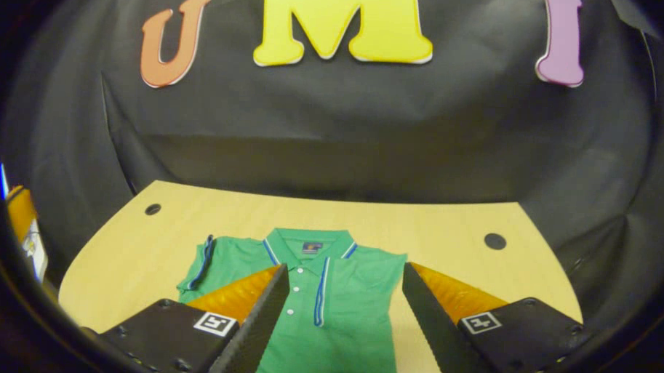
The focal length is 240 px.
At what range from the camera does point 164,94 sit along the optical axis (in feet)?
1.49

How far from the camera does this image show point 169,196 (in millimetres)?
572

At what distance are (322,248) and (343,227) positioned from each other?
77mm

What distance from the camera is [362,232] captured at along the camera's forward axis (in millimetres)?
474

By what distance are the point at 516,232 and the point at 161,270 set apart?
0.77 meters

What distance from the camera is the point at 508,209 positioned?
1.593 ft

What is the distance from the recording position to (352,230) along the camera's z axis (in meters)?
0.48

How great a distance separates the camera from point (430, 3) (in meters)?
0.25

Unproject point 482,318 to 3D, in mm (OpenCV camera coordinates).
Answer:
(59, 63, 65)

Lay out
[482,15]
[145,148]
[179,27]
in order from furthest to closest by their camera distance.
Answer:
[145,148] > [179,27] > [482,15]

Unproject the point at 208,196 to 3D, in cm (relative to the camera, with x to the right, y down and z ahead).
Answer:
(-34.0, 3.8, 58.0)

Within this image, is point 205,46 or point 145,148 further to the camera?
point 145,148

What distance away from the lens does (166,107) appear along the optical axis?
1.554 ft

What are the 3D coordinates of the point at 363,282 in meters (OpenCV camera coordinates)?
(0.050, 0.186, 0.364)

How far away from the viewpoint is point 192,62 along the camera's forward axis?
39.9 cm

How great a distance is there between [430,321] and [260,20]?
0.54 metres

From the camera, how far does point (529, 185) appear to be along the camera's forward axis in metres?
0.46

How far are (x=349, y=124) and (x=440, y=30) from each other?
27.0 cm

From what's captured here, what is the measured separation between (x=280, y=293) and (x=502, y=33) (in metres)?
0.52

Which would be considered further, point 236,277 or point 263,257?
point 263,257

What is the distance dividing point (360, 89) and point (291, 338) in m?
0.47

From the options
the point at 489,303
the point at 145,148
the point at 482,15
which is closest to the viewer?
the point at 489,303

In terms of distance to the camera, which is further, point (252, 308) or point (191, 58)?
point (191, 58)
